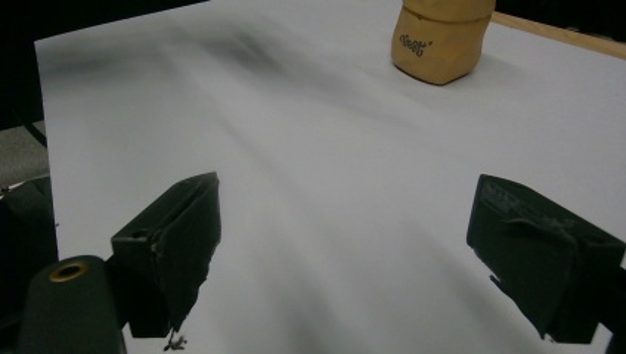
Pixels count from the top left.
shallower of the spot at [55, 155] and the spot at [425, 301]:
The spot at [425, 301].
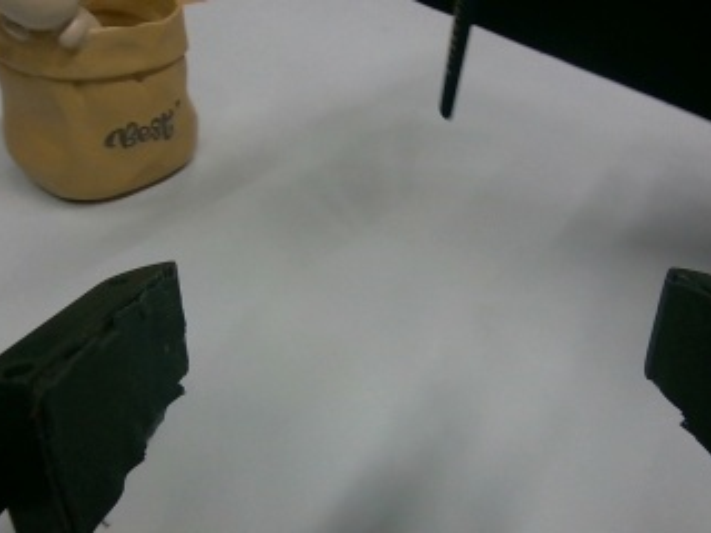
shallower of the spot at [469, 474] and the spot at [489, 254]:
The spot at [469, 474].
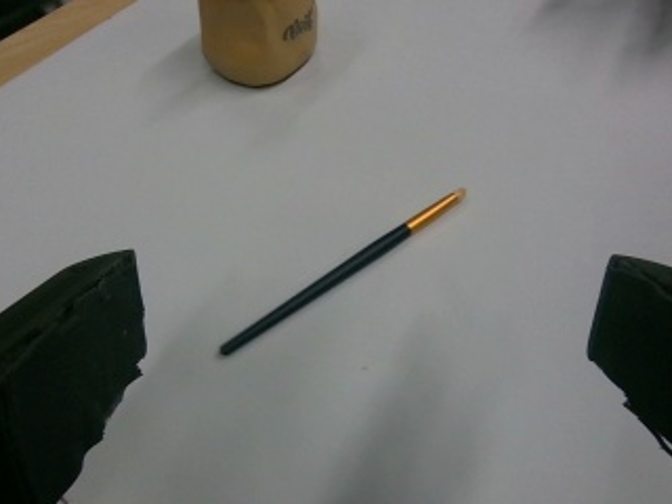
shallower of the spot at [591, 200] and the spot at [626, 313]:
The spot at [626, 313].
